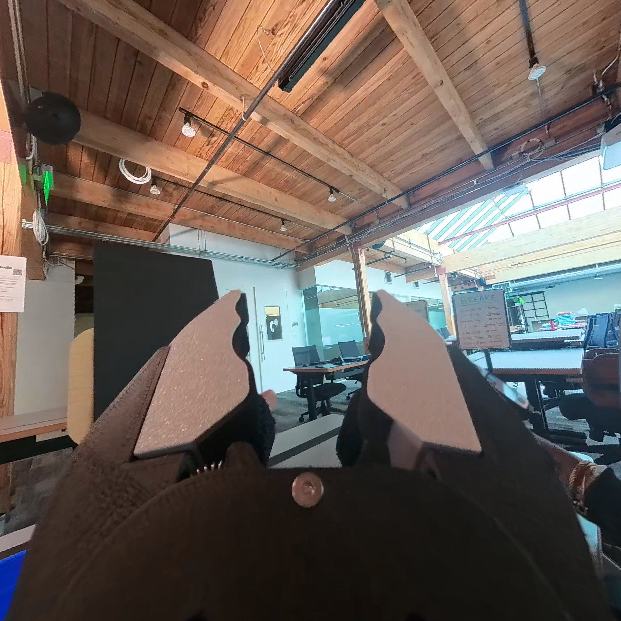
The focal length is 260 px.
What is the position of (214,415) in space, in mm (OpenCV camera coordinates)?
(-25, 27, 67)

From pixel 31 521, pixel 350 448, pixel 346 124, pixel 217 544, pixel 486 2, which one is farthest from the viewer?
pixel 346 124

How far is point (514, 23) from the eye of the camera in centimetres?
212.3

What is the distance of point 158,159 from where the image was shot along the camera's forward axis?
9.572ft

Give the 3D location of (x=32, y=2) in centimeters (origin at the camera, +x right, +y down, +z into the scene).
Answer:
(-185.3, -205.8, 173.8)

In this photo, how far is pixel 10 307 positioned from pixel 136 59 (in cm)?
219.6

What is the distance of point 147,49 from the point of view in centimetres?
183.4

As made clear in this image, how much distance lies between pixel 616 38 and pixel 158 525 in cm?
434.4

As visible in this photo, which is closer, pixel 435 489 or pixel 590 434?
pixel 435 489

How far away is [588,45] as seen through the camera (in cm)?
235.3

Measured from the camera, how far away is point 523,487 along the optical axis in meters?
0.053

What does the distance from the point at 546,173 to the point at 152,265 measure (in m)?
4.616

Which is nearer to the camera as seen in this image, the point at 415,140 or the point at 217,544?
the point at 217,544

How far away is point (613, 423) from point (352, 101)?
10.882ft

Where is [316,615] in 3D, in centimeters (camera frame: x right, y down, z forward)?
(0.1, 4.3, 3.6)

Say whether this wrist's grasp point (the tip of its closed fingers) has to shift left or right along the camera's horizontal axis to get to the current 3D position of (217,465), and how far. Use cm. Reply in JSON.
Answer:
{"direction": "left", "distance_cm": 2.3}

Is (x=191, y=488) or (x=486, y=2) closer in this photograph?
(x=191, y=488)

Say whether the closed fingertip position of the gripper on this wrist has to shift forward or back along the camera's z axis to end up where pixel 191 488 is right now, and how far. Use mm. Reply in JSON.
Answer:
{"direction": "back", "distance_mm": 94}

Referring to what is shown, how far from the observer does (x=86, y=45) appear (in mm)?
2001

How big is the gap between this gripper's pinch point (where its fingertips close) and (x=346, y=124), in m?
3.559

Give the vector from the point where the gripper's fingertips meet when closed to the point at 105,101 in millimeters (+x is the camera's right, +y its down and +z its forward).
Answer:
(-1921, -1952, 2304)

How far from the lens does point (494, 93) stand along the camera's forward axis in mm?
2742

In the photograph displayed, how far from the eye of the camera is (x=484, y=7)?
200.0 centimetres

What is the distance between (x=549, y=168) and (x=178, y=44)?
164.83 inches

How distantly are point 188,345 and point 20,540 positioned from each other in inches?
28.11

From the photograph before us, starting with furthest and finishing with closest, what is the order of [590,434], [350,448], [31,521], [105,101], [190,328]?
1. [105,101]
2. [31,521]
3. [590,434]
4. [350,448]
5. [190,328]

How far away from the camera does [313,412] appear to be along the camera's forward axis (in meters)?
2.836
